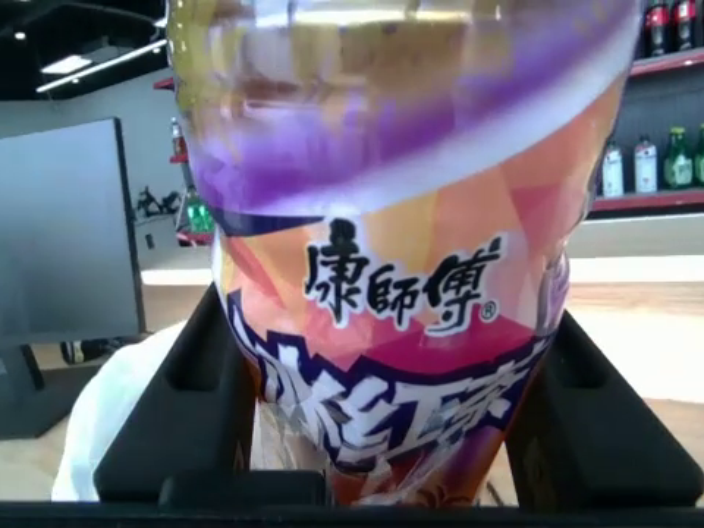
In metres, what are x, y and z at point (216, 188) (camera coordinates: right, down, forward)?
(-0.019, -0.010, 0.066)

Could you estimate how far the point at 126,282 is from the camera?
0.623 m

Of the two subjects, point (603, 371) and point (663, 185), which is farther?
point (663, 185)

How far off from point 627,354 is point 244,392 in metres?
0.508

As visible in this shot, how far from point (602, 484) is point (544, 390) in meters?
0.019

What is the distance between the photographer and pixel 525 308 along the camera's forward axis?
2.81 inches

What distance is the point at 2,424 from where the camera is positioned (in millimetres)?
644

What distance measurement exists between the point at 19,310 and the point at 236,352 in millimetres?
729

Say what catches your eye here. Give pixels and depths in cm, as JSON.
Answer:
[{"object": "label", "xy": [404, 294], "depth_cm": 6.5}]

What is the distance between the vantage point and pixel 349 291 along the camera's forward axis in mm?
65

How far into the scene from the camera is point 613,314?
487 millimetres

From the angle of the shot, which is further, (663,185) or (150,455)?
(663,185)

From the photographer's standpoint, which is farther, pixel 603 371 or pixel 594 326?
pixel 594 326

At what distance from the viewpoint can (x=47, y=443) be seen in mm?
585

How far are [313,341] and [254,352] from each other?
14 mm

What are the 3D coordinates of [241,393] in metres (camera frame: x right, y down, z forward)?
(-0.019, 0.023, 0.084)

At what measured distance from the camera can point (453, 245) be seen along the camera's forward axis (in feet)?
0.204

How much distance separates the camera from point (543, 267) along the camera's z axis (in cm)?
7.0
